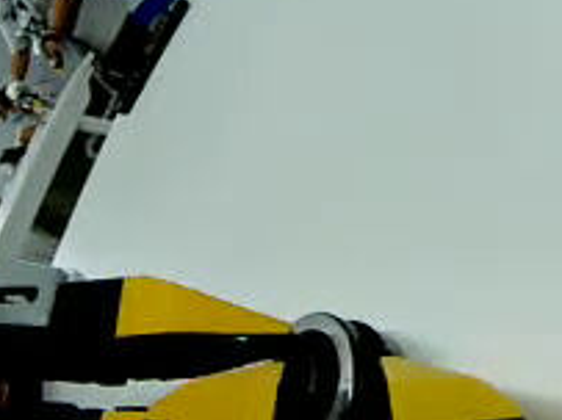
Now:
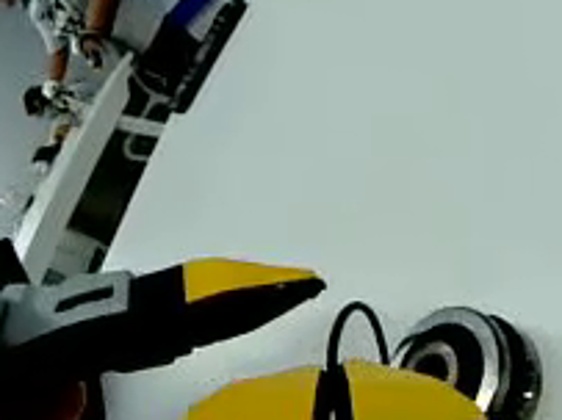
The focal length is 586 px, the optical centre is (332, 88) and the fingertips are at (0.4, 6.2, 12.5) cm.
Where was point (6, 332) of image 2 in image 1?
out of view
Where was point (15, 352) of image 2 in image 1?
out of view
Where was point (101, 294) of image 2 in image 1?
[25, 292]
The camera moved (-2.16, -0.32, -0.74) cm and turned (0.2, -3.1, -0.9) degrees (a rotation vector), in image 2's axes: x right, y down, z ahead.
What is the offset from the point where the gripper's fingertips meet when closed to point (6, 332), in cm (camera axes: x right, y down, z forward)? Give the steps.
Same point in image 1: out of view, so can't triangulate
Depth ≈ 18.0 cm
Right of the camera ≈ -12.1 cm
Down from the camera ≈ 9.1 cm
From the fingertips = (right, down, depth) - fingertips = (-12.1, 9.1, 18.0) - (0.4, 6.2, 12.5) = (-12.5, 2.9, 5.5) cm
Between the fingers? no
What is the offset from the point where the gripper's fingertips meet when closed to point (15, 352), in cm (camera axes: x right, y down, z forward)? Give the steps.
Same point in image 1: out of view, so can't triangulate
Depth ≈ 17.2 cm
Right of the camera ≈ -11.3 cm
Down from the camera ≈ 9.5 cm
From the fingertips = (right, down, depth) - fingertips = (-11.3, 9.5, 17.2) - (0.4, 6.2, 12.5) = (-11.7, 3.3, 4.7) cm
Between the fingers? no
